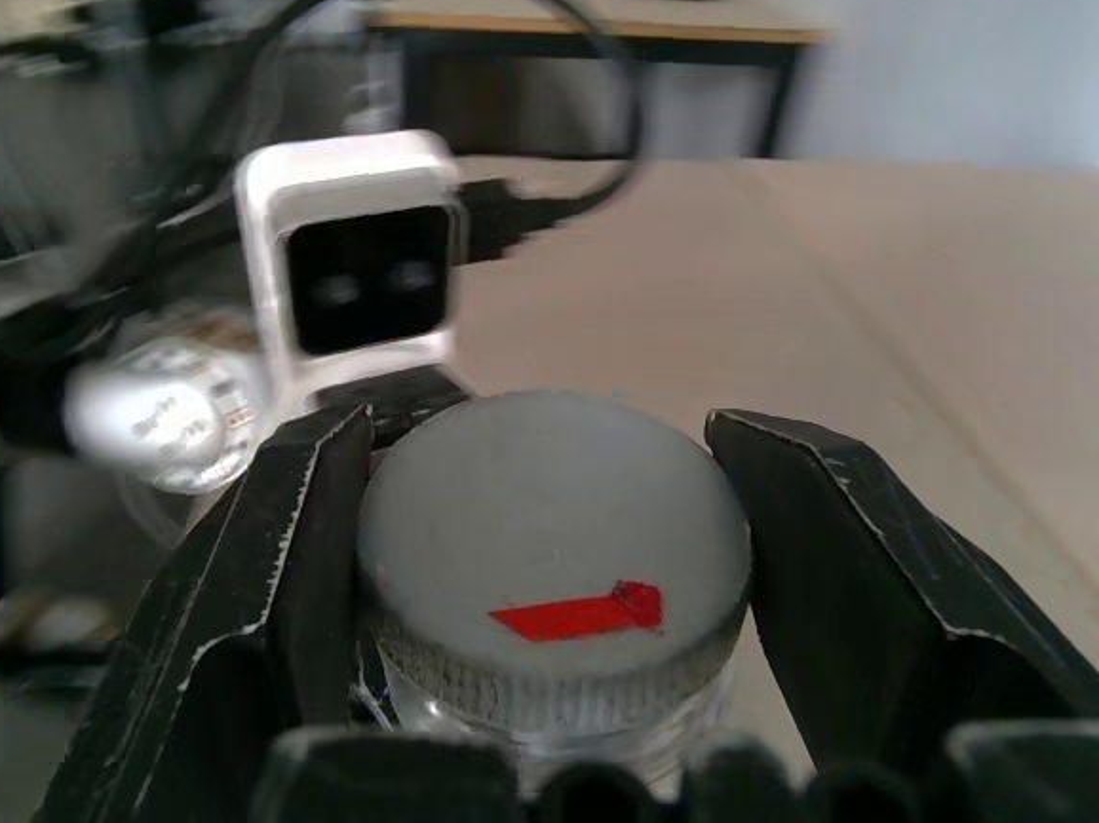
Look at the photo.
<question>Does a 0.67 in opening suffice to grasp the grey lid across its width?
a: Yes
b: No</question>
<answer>b: No</answer>
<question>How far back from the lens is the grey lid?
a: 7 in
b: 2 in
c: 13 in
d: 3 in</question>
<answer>d: 3 in</answer>
